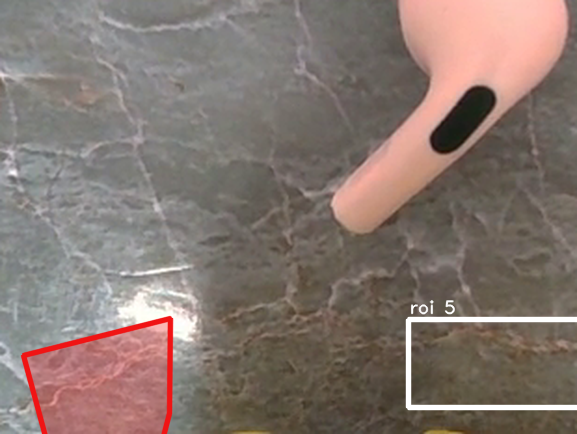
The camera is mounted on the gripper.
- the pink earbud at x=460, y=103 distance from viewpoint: 65 millimetres
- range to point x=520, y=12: 63 millimetres
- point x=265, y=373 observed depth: 93 millimetres
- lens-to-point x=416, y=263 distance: 84 millimetres
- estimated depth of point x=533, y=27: 63 millimetres
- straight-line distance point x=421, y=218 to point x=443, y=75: 21 millimetres
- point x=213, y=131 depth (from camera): 85 millimetres
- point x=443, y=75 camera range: 66 millimetres
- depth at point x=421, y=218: 82 millimetres
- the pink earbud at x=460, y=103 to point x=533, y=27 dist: 9 millimetres
